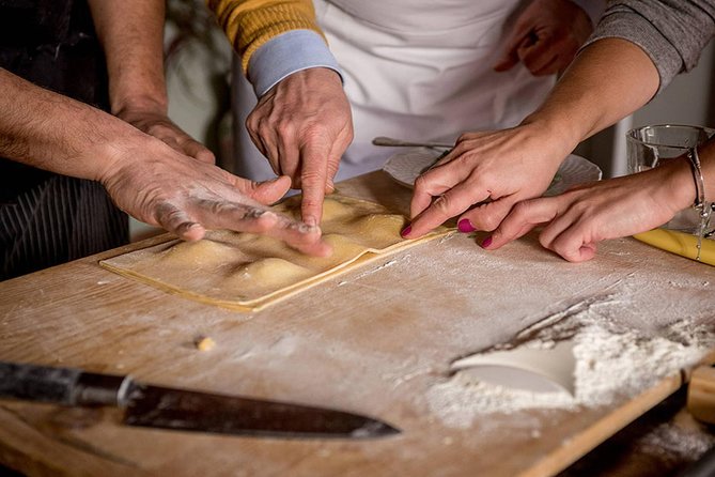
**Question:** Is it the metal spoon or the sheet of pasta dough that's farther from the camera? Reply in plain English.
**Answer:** Of the metal spoon and the sheet of pasta dough, the camera is farther from the metal spoon.

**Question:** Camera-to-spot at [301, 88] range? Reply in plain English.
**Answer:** The spot at [301, 88] has a depth from the camera of 115.9 cm.

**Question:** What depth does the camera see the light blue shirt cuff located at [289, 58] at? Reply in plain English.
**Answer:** From the viewpoint of this photo, the light blue shirt cuff located at [289, 58] is 117.5 cm away.

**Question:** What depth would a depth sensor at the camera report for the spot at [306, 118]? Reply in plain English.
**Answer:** Measured from the camera, the spot at [306, 118] is 112.3 cm away.

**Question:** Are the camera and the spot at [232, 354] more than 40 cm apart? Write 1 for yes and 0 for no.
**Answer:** 1

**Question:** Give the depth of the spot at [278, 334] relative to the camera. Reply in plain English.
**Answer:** Looking through the camera, the spot at [278, 334] is about 88.2 cm away.

